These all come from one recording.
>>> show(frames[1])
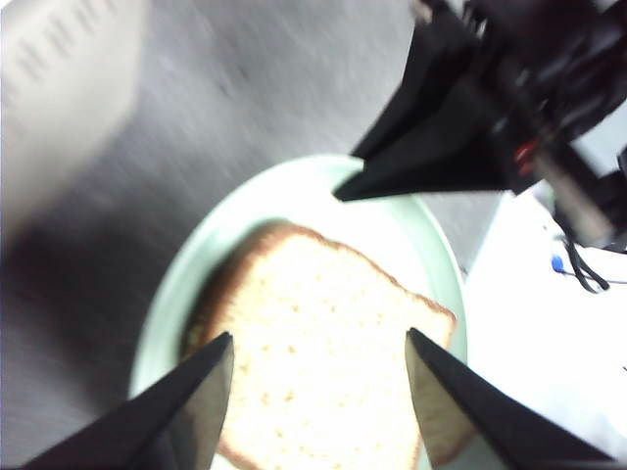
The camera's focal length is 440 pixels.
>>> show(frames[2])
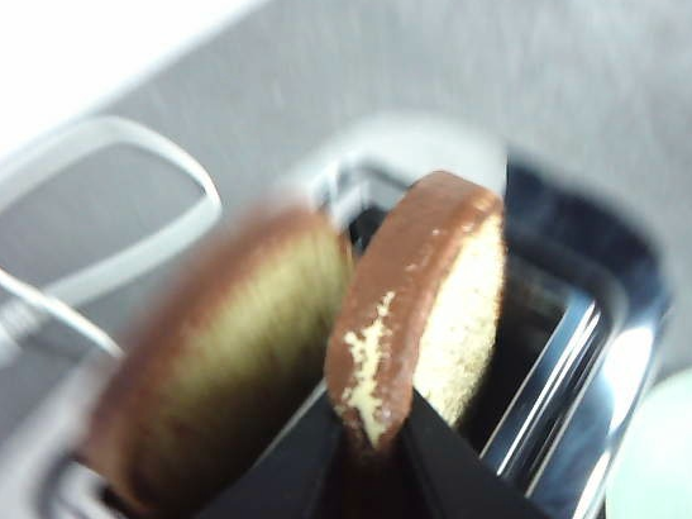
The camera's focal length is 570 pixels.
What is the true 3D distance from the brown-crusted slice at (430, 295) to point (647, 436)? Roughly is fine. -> 13 in or so.
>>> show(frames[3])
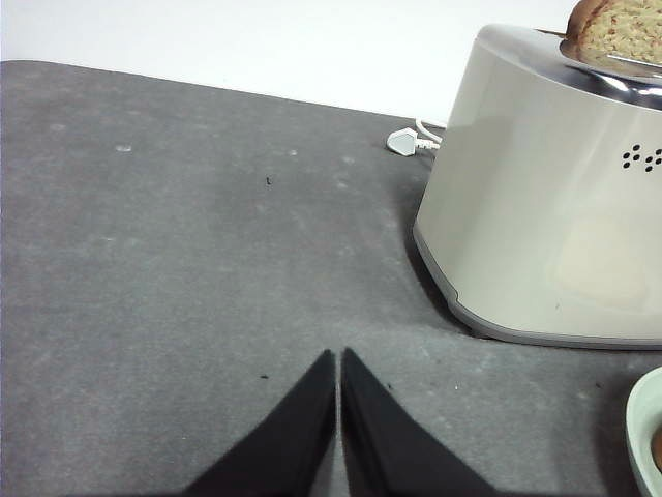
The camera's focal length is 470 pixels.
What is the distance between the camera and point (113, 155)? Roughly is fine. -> About 18 in.
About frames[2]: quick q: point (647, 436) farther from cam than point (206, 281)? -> Yes.
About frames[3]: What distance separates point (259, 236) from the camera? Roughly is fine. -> 15 in, roughly.
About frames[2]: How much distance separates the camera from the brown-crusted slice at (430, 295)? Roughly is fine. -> I'd estimate 4 in.
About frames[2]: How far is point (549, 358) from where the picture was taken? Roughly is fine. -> The camera is 7 in from point (549, 358).
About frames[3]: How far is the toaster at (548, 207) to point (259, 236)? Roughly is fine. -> Somewhere around 9 in.
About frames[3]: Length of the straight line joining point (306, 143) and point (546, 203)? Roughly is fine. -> Roughly 14 in.
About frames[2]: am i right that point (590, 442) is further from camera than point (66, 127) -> No.
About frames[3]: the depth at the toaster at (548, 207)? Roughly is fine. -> Its depth is about 10 in.
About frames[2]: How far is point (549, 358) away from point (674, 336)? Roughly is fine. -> Approximately 10 in.
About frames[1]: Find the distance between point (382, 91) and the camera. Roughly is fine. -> Roughly 16 in.
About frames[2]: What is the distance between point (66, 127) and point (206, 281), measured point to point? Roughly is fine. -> approx 18 in
